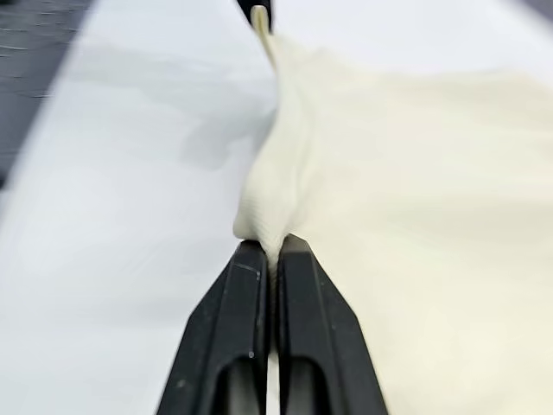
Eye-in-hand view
Prompt: I need to know which of the surface at (311, 260) and the surface at (224, 139) is farther from the camera. Reply in plain English.
Response: Looking at the surface at (311, 260) and the surface at (224, 139), the one further back is the surface at (224, 139).

Prompt: depth of the surface at (272, 226)
Reply in plain English.
Response: The depth at the surface at (272, 226) is 79 millimetres.

Prompt: How much distance separates the camera from the surface at (228, 274)? Reply in plain English.
Response: The estimated depth of the surface at (228, 274) from the camera is 67 millimetres.

